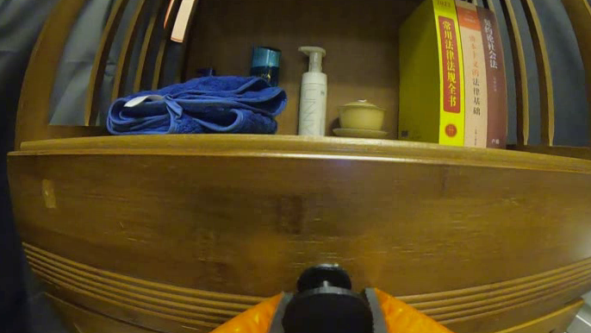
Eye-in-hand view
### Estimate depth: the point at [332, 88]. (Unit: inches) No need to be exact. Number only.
20

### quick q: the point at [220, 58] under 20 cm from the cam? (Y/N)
N.

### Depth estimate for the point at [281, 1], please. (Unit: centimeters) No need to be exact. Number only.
49

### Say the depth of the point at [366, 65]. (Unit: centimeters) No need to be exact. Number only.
49

